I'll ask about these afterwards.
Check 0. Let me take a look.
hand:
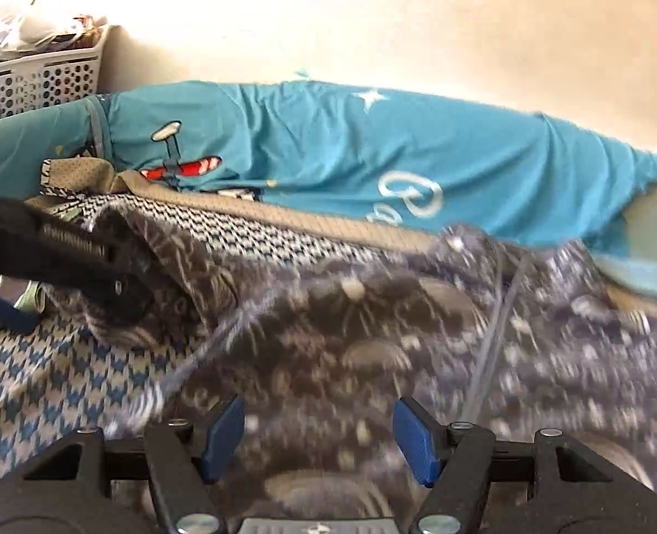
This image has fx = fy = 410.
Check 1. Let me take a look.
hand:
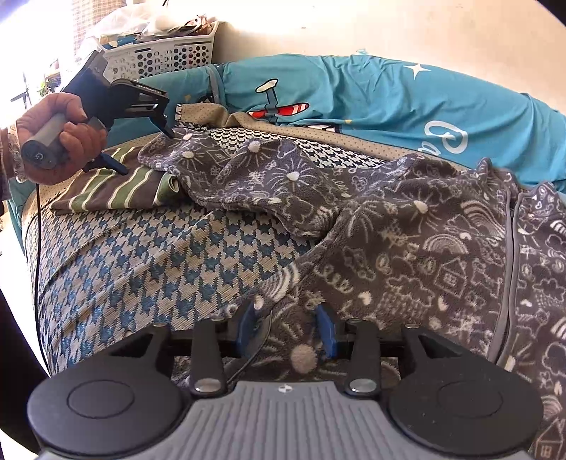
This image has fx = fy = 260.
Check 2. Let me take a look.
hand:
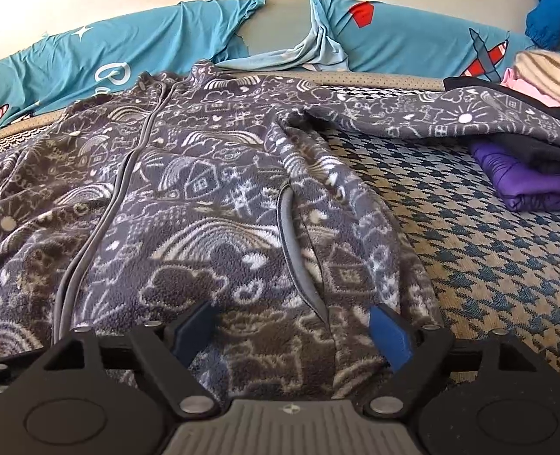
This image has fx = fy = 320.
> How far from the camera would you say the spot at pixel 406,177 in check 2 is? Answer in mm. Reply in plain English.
It's 280 millimetres away.
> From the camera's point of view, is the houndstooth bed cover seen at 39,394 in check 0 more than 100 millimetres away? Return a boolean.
true
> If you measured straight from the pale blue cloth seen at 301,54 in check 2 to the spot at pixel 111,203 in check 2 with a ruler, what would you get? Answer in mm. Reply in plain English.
Straight line: 418 millimetres.
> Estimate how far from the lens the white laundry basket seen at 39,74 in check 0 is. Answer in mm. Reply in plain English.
The camera is 566 millimetres from the white laundry basket seen at 39,74 in check 0.
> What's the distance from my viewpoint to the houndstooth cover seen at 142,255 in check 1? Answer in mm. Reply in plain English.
About 221 millimetres.
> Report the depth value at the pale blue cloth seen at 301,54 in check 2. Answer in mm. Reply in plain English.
Estimated at 501 millimetres.
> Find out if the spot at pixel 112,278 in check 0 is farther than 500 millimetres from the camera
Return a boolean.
false
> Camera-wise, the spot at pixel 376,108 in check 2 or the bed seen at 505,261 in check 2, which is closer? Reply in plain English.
That's the bed seen at 505,261 in check 2.
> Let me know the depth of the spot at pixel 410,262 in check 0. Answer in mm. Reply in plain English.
Estimated at 343 millimetres.
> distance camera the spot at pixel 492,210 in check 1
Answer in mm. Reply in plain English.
I'd estimate 218 millimetres.
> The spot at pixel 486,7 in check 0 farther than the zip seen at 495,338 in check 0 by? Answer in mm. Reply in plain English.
148 millimetres behind.
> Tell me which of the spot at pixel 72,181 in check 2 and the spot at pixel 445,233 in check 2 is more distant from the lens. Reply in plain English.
The spot at pixel 72,181 in check 2 is the farther one.
